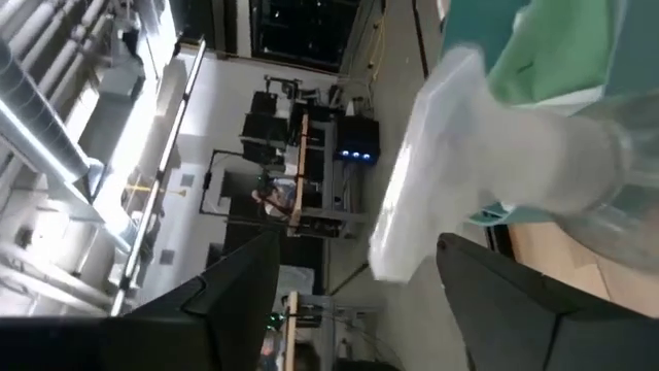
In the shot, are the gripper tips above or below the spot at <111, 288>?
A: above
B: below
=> A
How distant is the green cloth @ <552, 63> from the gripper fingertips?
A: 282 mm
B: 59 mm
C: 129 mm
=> A
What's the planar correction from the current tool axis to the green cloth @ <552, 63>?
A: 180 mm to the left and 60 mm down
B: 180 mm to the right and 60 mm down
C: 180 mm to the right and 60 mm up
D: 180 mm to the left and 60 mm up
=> C
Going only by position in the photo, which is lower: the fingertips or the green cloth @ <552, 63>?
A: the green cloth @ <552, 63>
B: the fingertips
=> B
